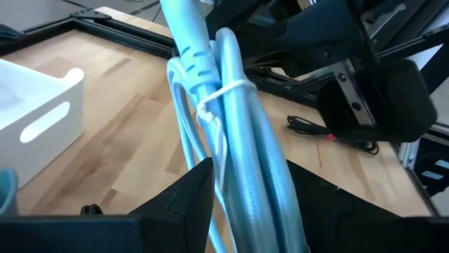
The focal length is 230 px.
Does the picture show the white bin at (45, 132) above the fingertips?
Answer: yes
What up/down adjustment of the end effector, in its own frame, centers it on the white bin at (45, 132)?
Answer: down 2.5 centimeters
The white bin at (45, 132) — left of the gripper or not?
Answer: yes
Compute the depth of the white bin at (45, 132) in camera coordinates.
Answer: 22.4 centimeters
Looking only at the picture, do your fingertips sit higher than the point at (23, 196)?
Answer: yes
